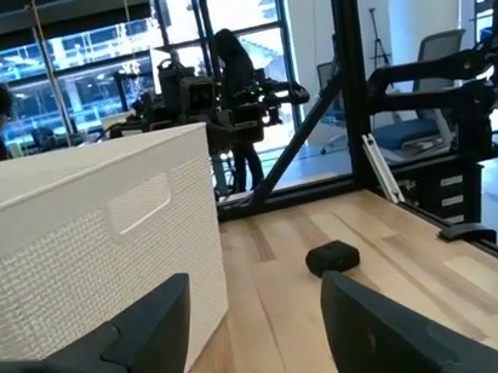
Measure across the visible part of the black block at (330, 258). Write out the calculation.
Physical size ≈ 6.8 cm
Edges: (307, 266), (357, 250)
Size in the image = √((357 − 307)² + (266 − 250)²) = 52 px
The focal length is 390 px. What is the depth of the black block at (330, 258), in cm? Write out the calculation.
Depth = focal length × physical size / size in the image = 390 × 6.8 / 52 = 51.0 cm
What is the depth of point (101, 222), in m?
0.26
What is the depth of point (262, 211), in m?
0.79
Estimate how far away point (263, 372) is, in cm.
36.1
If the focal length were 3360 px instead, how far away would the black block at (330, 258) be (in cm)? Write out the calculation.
Depth = focal length × physical size / size in the image = 3360 × 6.8 / 52 = 439.4 cm
